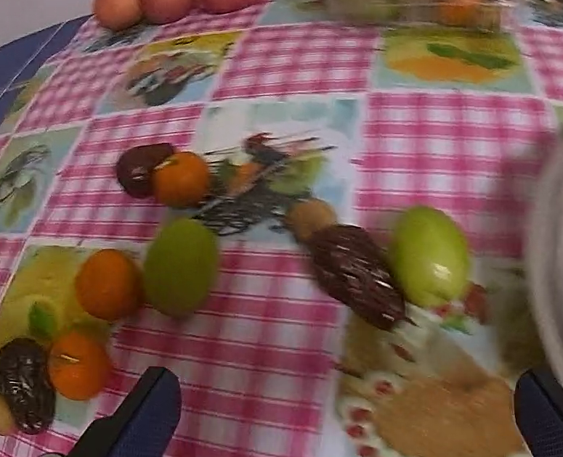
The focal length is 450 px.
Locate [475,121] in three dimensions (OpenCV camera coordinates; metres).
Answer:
(0.119, -0.069, 0.254)

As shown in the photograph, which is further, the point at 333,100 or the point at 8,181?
the point at 8,181

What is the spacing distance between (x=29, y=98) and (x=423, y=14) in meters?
0.42

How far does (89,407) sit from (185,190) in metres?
0.14

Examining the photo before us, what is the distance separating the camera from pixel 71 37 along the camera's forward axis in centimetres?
52.9

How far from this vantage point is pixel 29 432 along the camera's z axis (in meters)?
0.20

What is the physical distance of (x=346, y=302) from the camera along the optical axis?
0.660ft

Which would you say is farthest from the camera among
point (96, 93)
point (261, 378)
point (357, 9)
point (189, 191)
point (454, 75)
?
point (96, 93)

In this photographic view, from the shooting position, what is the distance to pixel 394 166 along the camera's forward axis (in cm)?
25.3

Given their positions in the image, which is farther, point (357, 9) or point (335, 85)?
point (357, 9)

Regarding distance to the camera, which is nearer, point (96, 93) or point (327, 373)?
point (327, 373)

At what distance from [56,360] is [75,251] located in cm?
10.0

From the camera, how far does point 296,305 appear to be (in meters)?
0.22

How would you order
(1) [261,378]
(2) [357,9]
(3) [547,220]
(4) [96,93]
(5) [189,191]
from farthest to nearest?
(4) [96,93], (2) [357,9], (5) [189,191], (1) [261,378], (3) [547,220]

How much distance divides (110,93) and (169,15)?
130 millimetres

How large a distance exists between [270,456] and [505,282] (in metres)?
0.14

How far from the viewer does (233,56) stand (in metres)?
0.36

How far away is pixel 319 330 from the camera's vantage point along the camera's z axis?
0.686ft

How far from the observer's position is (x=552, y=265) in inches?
6.72

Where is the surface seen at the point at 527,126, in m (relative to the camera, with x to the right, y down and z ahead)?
(0.151, -0.066, 0.243)

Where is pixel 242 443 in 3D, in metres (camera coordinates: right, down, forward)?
(-0.020, 0.097, 0.185)

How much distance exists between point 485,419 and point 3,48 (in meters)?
0.84

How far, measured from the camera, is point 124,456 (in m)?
0.08
